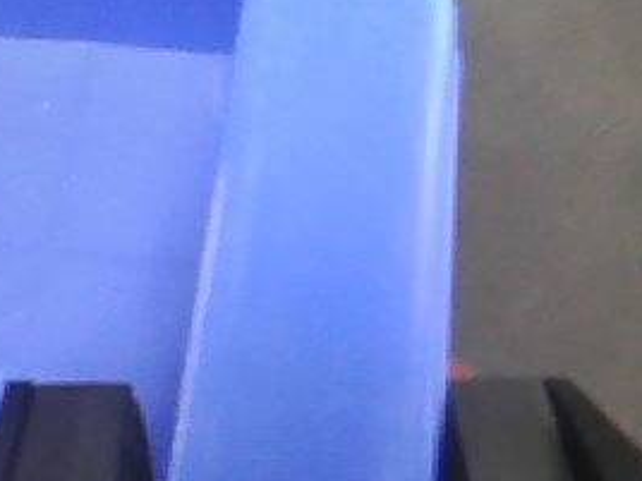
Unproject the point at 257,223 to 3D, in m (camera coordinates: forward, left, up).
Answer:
(0.112, 0.006, 0.002)

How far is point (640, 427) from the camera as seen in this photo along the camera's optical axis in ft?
1.490

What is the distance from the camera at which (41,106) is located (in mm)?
312

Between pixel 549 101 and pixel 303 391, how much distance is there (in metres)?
0.456

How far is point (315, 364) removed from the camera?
0.346 ft

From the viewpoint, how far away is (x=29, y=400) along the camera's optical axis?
10.6 centimetres

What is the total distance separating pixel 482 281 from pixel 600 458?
1.264 ft

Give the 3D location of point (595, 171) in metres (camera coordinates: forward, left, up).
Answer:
(0.521, -0.119, 0.030)

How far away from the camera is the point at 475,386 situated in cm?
11.1

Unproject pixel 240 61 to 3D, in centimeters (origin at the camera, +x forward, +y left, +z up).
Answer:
(11.9, 0.8, 1.8)

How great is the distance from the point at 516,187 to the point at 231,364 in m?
0.423

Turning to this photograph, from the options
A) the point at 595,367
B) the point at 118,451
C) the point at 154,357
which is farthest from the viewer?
the point at 595,367

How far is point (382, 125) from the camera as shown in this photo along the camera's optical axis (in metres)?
0.117

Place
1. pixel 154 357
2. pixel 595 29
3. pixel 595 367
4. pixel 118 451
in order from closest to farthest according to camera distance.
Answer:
pixel 118 451 → pixel 154 357 → pixel 595 367 → pixel 595 29

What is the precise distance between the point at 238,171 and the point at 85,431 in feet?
0.096

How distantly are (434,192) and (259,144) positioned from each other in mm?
18

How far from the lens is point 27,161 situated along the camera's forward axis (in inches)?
11.93

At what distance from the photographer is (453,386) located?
0.110m

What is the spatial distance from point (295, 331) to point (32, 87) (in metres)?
0.226

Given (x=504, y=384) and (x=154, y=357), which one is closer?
(x=504, y=384)

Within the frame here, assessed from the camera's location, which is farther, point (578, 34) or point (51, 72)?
point (578, 34)

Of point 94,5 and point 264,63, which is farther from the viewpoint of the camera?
point 94,5

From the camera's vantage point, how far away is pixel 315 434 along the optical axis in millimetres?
102
